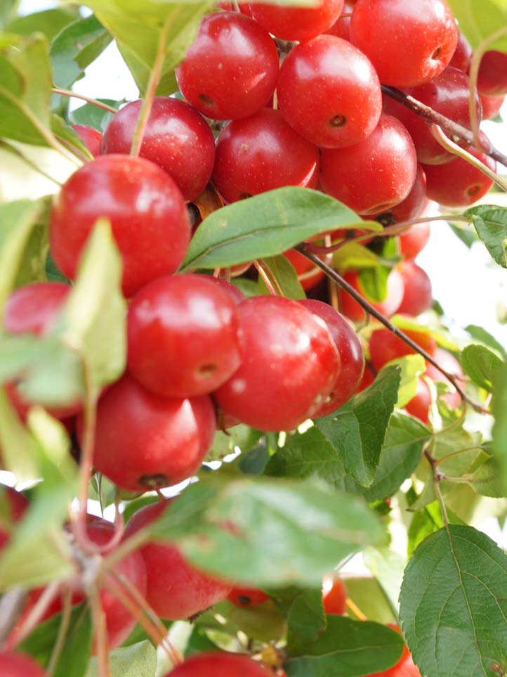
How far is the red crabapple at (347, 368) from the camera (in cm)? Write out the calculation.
Edge pixels: (312, 299), (327, 415)
Actual size ≈ 2.5 cm
Size in the image = √((327 − 312)² + (415 − 299)²) = 117 px
Focal length ≈ 1710 px
Depth = focal length × actual size / size in the image = 1710 × 2.5 / 117 = 36.5 cm
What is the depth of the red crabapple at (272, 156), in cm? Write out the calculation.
Edge pixels: (215, 158), (319, 158)
Actual size ≈ 2.4 cm
Size in the image = 319 − 215 = 104 px
Depth = focal length × actual size / size in the image = 1710 × 2.4 / 104 = 39.5 cm
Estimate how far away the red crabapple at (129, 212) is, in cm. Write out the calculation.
Edge pixels: (126, 156), (126, 297)
Actual size ≈ 2.7 cm
Size in the image = 297 − 156 = 141 px
Depth = focal length × actual size / size in the image = 1710 × 2.7 / 141 = 32.7 cm
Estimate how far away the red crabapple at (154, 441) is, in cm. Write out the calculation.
Edge pixels: (94, 435), (214, 435)
Actual size ≈ 2.3 cm
Size in the image = 214 − 94 = 120 px
Depth = focal length × actual size / size in the image = 1710 × 2.3 / 120 = 32.8 cm
